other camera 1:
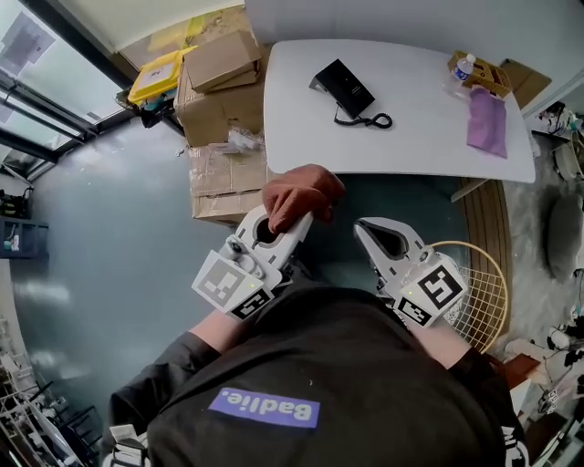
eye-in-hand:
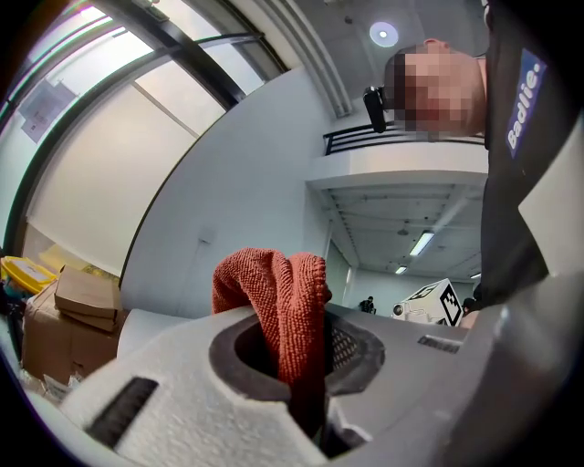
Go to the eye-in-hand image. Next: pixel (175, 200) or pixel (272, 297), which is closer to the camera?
Pixel (272, 297).
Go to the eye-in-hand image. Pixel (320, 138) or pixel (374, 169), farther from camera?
Pixel (320, 138).
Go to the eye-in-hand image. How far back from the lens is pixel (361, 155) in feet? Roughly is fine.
4 ft.
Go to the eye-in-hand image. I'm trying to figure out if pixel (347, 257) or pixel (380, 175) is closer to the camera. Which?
Pixel (380, 175).
